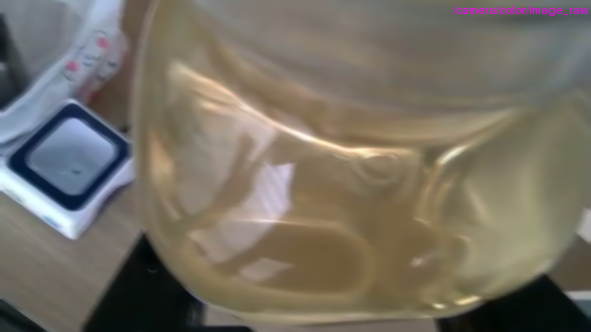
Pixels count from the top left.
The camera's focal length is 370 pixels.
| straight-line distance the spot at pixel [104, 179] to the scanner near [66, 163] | 4.2 centimetres |
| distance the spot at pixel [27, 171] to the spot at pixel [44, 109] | 6.9 centimetres |
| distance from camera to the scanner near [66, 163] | 37.4 centimetres |
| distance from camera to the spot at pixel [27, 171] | 36.0 centimetres |
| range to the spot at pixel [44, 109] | 37.7 centimetres |
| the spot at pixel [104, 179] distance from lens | 38.7 centimetres |
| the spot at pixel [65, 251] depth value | 37.7 centimetres |
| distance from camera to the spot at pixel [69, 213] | 36.4 centimetres |
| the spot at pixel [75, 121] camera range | 38.9 centimetres |
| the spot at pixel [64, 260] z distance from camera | 37.2 centimetres |
